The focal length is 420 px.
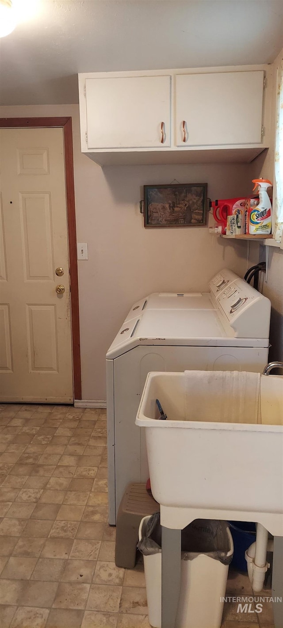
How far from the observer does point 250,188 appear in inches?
109

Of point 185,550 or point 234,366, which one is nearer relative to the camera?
point 185,550

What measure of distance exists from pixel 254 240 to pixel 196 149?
27.1 inches

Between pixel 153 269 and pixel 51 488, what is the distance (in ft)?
5.06

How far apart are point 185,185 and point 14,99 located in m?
1.24

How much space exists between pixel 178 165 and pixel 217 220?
0.51m

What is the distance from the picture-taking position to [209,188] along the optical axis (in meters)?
2.82

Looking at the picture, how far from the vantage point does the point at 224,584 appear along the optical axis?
1.36m

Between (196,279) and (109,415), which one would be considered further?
(196,279)

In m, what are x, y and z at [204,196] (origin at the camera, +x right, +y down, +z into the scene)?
(0.42, -0.78, 2.81)

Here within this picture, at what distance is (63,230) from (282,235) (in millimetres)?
1715

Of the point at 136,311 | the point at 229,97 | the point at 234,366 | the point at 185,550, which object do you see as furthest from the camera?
the point at 136,311

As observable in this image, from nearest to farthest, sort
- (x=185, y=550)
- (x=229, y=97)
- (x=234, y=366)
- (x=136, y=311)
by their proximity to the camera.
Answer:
1. (x=185, y=550)
2. (x=234, y=366)
3. (x=229, y=97)
4. (x=136, y=311)

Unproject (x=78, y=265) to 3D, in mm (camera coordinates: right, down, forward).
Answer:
(-448, -345, 3023)

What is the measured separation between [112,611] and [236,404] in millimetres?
858

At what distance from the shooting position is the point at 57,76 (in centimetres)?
228

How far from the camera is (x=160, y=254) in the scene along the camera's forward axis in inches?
116

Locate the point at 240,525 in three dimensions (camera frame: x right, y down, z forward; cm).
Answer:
(40, 85, 170)

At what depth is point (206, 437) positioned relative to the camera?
1.16 m

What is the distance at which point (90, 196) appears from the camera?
2916 millimetres

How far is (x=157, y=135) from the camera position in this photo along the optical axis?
2244 mm

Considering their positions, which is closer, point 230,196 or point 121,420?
point 121,420

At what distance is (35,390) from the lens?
3.26 meters
